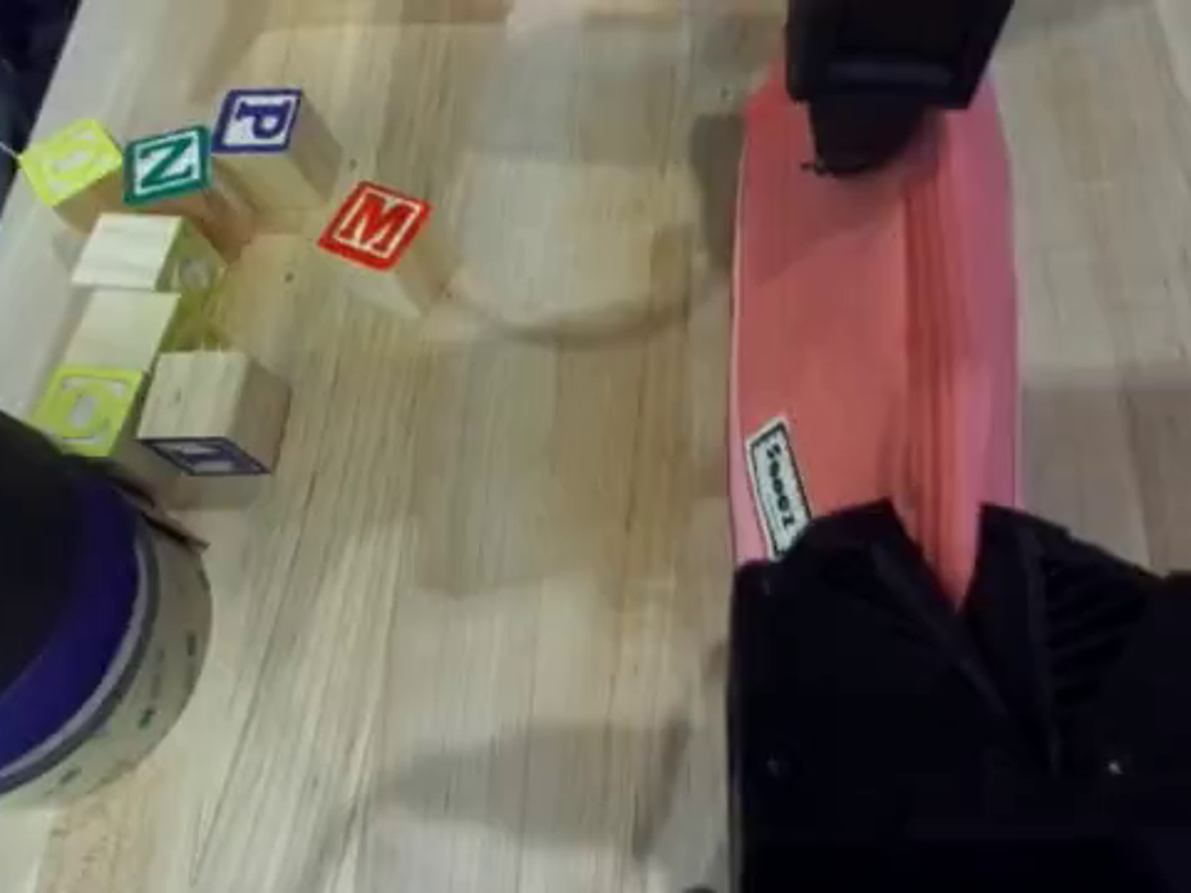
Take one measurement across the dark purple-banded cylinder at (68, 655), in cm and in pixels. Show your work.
Actual size ≈ 9.7 cm
Edges: (68, 452), (68, 799)
Apparent size = 799 - 452 = 347 px
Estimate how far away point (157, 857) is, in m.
0.25
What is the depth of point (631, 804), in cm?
25.0
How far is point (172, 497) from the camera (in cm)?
29.7
